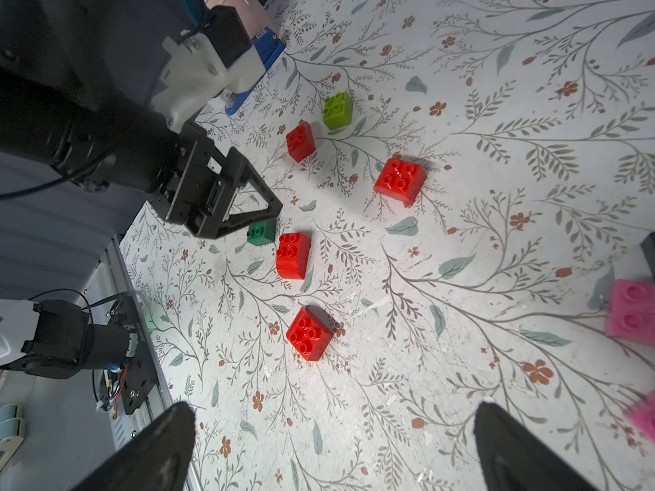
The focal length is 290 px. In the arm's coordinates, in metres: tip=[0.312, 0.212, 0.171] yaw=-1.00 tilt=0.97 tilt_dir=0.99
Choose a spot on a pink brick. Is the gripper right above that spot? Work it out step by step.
Pink brick: at (650, 310)
Where the gripper would land: (444, 400)
Error right in the picture ≈ 0.124 m
Error up in the picture ≈ 0.049 m
Picture right, in the arm's axes = (cos(yaw), sin(yaw)) = (cos(-1.00), sin(-1.00)) = (0.540, -0.841)
Picture up, in the arm's axes = (-sin(yaw), cos(yaw)) = (0.841, 0.540)
Move = error right × picture right + error up × picture up = 0.124 × (0.540, -0.841) + 0.049 × (0.841, 0.540) = (0.108, -0.078) m
Goal = tip + move = (0.312, 0.212) + (0.108, -0.078) = (0.420, 0.134) m
Length of the move = √(0.108² + (-0.078)²) = 0.133 m
Lined up (within 0.02 m)? 0.133 ≥ 0.02, so no
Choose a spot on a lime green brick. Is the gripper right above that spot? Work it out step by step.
Lime green brick: at (337, 115)
Where the gripper would land: (444, 400)
Error right in the picture ≈ -0.088 m
Error up in the picture ≈ 0.296 m
Picture right, in the arm's axes = (cos(yaw), sin(yaw)) = (cos(-1.00), sin(-1.00)) = (0.540, -0.841)
Picture up, in the arm's axes = (-sin(yaw), cos(yaw)) = (0.841, 0.540)
Move = error right × picture right + error up × picture up = -0.088 × (0.540, -0.841) + 0.296 × (0.841, 0.540) = (0.201, 0.234) m
Goal = tip + move = (0.312, 0.212) + (0.201, 0.234) = (0.513, 0.446) m
Length of the move = √(0.201² + 0.234²) = 0.308 m
Lined up (within 0.02 m)? 0.308 ≥ 0.02, so no
